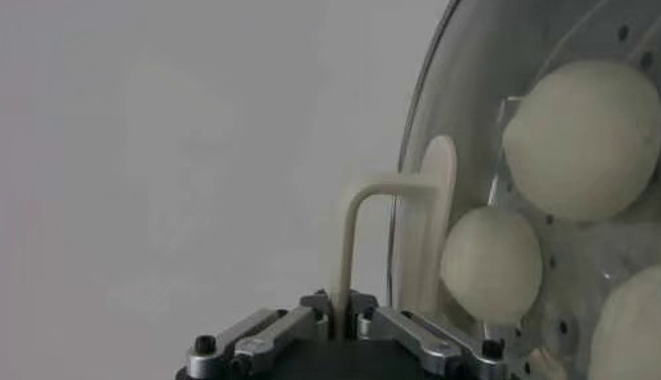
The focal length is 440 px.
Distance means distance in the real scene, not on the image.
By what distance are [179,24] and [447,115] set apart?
32.2 centimetres

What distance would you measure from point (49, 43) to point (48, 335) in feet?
1.069

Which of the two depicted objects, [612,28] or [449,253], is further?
[449,253]

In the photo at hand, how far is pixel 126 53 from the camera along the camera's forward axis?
457 mm

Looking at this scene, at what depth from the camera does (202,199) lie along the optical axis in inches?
19.00

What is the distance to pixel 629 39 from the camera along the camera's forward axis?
0.670ft

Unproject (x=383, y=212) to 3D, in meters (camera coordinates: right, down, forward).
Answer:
(0.061, 0.026, 0.508)

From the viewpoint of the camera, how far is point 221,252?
1.619 ft

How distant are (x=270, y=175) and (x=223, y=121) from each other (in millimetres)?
79

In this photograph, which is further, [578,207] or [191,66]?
[191,66]

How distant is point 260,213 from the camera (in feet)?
1.615

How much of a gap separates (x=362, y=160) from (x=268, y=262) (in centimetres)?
15.9

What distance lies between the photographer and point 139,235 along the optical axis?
481 millimetres

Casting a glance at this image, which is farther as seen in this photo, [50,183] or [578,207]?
[50,183]

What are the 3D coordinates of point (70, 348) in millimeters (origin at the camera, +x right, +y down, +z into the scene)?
(-300, 183, 491)

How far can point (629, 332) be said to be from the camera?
5.67 inches

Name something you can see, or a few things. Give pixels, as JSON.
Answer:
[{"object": "glass cover", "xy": [531, 24]}]

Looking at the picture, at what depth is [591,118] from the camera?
20.1 cm
